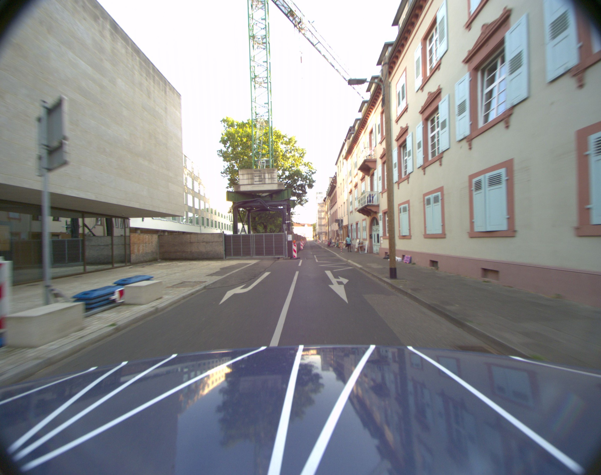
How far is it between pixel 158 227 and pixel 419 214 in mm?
29810

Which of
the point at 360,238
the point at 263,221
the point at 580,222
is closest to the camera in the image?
the point at 580,222

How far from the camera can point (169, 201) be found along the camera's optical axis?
38.4 ft

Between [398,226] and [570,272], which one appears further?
[398,226]

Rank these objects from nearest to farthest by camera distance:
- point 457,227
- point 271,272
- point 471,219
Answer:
point 471,219, point 457,227, point 271,272

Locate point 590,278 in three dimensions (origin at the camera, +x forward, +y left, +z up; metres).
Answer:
(3.84, -5.24, -0.69)

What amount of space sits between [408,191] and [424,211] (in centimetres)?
188

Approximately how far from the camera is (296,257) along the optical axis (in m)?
18.5

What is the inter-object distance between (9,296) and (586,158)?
49.0 ft

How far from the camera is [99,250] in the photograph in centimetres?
1540

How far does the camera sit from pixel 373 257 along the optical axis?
52.4 ft

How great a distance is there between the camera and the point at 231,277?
945 cm

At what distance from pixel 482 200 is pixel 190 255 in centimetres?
1724

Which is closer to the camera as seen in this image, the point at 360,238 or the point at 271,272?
the point at 271,272

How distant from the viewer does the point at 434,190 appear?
8442 mm

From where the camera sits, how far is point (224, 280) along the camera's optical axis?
28.7ft

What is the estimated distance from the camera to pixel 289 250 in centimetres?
1616

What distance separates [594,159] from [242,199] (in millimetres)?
21600

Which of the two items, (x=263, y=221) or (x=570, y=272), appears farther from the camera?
(x=263, y=221)

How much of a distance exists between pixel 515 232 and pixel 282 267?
965 cm

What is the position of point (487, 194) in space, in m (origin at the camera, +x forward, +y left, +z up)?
(5.89, -5.18, 1.28)

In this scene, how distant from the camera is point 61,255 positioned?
594 inches

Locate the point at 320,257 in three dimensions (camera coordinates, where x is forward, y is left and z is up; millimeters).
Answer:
(18073, -1602, -1520)
